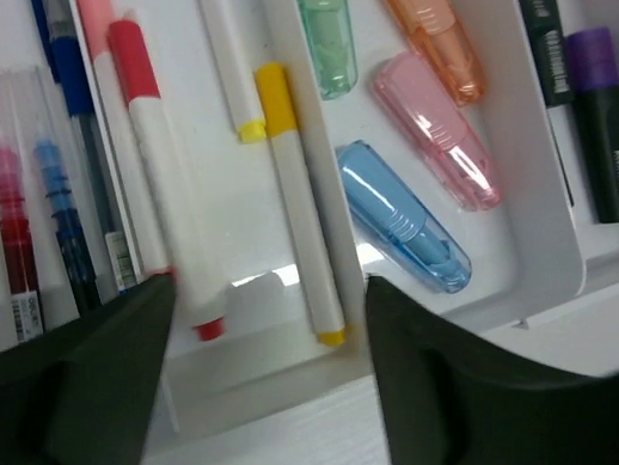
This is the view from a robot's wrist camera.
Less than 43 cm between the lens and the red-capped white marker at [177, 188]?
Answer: yep
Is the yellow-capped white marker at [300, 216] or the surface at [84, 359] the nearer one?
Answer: Pretty sure it's the surface at [84, 359].
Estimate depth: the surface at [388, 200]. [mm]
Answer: Close to 206 mm.
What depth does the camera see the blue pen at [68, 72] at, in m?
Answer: Somewhere near 0.172 m.
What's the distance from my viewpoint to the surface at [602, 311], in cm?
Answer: It's 26.4 cm away.
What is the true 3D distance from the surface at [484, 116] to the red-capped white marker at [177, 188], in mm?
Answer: Roughly 154 mm in a straight line.
